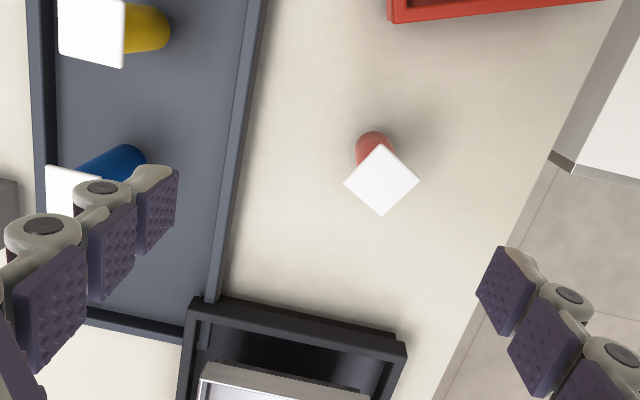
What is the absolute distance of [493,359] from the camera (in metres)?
1.30

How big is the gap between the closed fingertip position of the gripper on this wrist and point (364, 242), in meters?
0.20

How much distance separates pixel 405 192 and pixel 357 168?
3.3 cm

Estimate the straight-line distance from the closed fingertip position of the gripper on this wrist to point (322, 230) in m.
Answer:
0.19

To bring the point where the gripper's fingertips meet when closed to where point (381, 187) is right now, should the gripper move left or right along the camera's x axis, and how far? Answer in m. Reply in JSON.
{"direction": "right", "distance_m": 0.032}

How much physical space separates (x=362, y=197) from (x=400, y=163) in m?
0.03

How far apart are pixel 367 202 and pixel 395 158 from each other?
3.2 centimetres

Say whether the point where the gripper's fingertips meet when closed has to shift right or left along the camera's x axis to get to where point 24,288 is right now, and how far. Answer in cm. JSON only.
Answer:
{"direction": "left", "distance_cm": 6.1}

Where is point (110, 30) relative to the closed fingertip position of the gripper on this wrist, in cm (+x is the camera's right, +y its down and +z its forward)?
(-11.3, -10.0, 6.0)

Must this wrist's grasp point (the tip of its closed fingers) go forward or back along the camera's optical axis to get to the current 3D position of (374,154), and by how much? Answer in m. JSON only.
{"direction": "forward", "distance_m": 0.087}

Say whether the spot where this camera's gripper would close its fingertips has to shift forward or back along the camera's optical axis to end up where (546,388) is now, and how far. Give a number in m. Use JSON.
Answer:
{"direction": "back", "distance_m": 0.038}

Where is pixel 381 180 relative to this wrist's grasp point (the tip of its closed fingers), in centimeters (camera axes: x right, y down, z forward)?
(3.1, -2.4, 9.3)

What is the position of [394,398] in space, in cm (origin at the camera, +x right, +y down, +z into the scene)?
(7.5, 20.0, 40.7)

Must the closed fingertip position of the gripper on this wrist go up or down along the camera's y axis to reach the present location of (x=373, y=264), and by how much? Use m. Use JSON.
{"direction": "down", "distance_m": 0.043}

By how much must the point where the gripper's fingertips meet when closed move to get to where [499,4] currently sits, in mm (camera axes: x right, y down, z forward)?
(90, -117, 67)

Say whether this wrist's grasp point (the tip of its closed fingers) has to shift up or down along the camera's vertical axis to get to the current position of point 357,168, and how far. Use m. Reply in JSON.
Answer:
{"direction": "up", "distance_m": 0.031}

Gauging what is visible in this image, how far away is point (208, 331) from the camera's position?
35.8 cm

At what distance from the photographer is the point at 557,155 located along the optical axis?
548mm

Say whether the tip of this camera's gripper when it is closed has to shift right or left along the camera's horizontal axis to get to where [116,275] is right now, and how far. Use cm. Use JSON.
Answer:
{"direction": "left", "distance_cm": 6.1}

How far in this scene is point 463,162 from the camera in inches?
12.14
